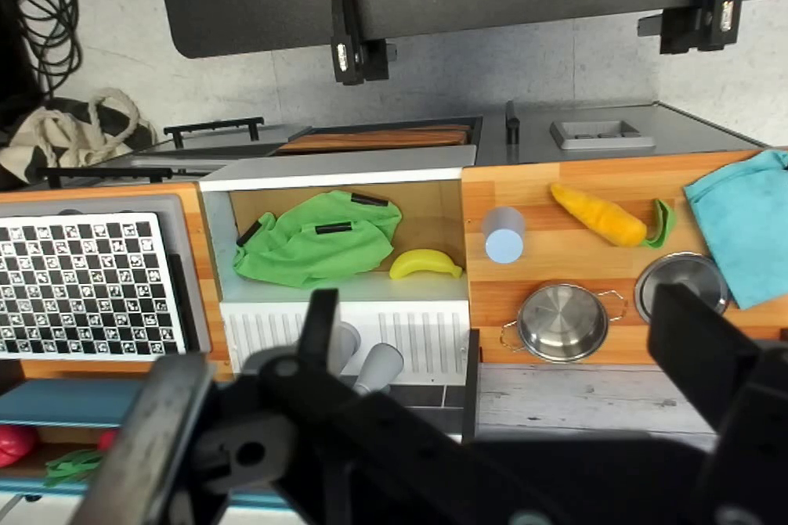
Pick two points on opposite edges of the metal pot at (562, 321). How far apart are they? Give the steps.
Physical size ≈ 9.5 cm
Edges: (556, 362), (569, 283)
Size in pixels = √((569 - 556)² + (362 - 283)²) = 80 px
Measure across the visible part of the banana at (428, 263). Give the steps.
Physical size ≈ 8.7 cm
Edges: (391, 264), (454, 263)
Size in pixels = √((454 - 391)² + (264 - 263)²) = 63 px
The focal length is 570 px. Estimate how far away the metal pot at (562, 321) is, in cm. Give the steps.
Distance from the camera = focal length · physical size / size in pixels = 570 · 9.5 / 80 = 67.7 cm
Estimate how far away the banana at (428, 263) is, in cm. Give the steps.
Distance from the camera = focal length · physical size / size in pixels = 570 · 8.7 / 63 = 78.7 cm
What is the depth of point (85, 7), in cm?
130.4
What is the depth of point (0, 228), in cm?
74.6
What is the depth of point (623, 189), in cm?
61.9
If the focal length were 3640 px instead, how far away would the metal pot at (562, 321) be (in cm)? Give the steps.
Distance from the camera = focal length · physical size / size in pixels = 3640 · 9.5 / 80 = 432.2 cm
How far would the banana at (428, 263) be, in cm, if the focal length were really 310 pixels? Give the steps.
Distance from the camera = focal length · physical size / size in pixels = 310 · 8.7 / 63 = 42.8 cm
